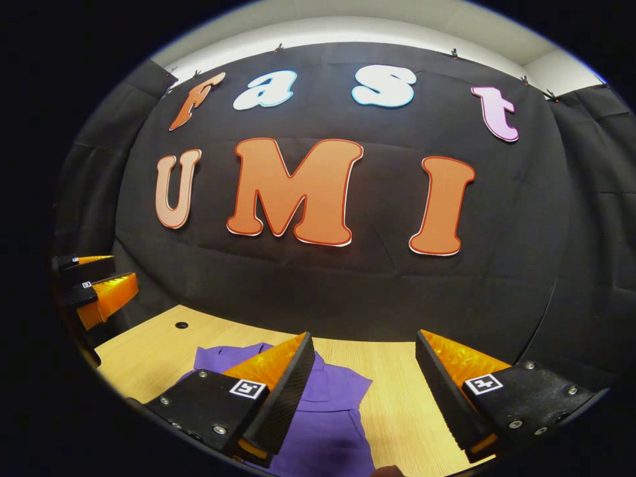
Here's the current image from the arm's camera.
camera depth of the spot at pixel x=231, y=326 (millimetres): 681
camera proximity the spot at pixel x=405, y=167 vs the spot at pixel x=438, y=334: spot at pixel x=405, y=167
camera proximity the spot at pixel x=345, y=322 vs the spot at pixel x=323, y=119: spot at pixel x=323, y=119
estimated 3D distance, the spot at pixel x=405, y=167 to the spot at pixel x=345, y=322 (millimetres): 552
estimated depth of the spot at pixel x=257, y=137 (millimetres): 542
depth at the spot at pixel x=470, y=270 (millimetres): 517
